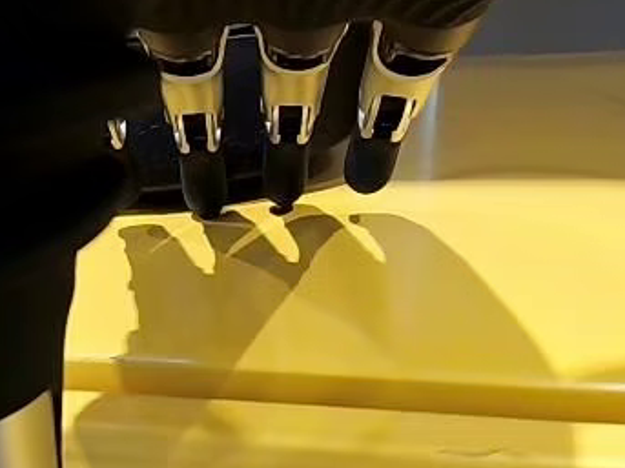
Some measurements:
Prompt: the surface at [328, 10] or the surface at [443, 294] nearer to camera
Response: The surface at [328, 10].

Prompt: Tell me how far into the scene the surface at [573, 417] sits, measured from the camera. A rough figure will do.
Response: 99 mm.

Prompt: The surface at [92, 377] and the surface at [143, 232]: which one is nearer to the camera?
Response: The surface at [92, 377].

